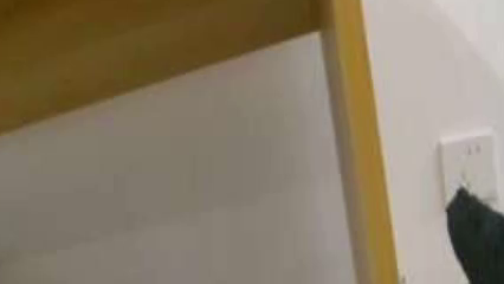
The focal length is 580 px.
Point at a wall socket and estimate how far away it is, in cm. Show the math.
Location: (470, 166)
Edges: (437, 169), (495, 166)
Span in the image = √((495 − 437)² + (169 − 166)²) = 58 px
Actual span ≈ 9.6 cm
Depth = focal length × actual span / span in the image = 580 × 9.6 / 58 = 96.0 cm
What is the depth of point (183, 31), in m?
0.97
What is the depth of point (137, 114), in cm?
112.3
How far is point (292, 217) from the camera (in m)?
1.09
